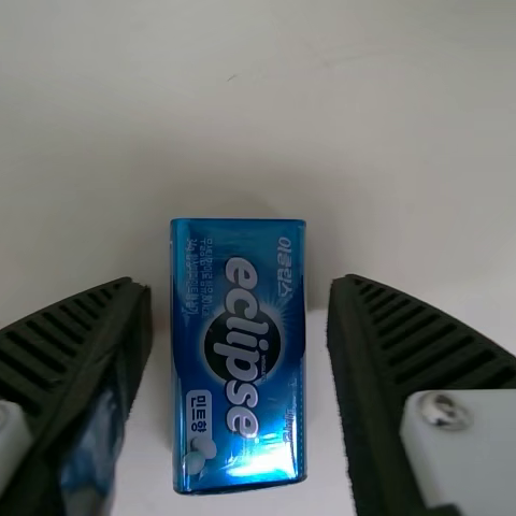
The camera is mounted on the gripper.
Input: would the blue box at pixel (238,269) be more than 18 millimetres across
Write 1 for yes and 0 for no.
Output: 1
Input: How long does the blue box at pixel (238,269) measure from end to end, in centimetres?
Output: 7.7 centimetres
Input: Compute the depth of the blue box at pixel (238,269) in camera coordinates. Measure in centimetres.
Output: 11.9 centimetres
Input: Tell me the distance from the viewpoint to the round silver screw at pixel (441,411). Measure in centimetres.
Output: 6.7 centimetres
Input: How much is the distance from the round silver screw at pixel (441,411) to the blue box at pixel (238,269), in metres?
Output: 0.067 metres
